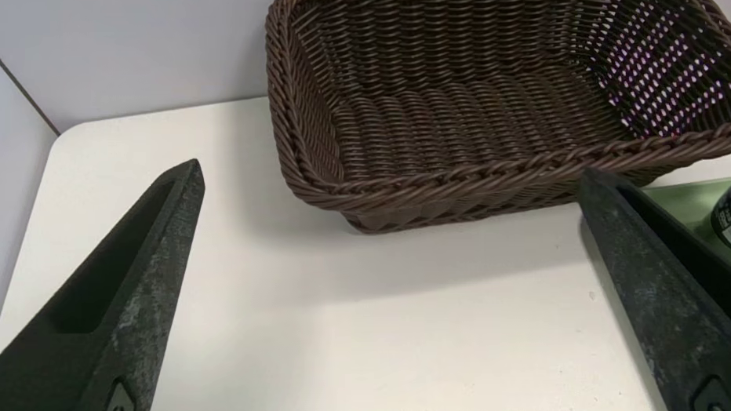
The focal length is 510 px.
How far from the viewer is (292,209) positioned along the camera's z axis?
390mm

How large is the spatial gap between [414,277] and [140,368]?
0.283 metres

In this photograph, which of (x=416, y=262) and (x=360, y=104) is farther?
(x=360, y=104)

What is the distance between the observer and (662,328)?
9.1 centimetres

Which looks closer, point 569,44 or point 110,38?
point 110,38

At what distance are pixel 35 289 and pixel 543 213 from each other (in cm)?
37.8

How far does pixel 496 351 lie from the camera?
32.3 centimetres

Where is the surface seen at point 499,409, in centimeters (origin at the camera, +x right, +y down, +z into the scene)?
(7.9, 12.0, 30.5)

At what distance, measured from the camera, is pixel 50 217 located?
40.0cm

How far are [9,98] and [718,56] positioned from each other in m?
0.525

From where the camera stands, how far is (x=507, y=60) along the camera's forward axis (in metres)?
0.434

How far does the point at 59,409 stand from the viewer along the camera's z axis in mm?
60

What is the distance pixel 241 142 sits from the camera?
1.414ft

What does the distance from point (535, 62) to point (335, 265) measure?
0.250m

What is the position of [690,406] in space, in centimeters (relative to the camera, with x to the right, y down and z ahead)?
(5.2, 3.2, 8.4)

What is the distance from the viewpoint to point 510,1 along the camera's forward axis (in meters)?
0.394

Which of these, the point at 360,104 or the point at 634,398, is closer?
the point at 634,398
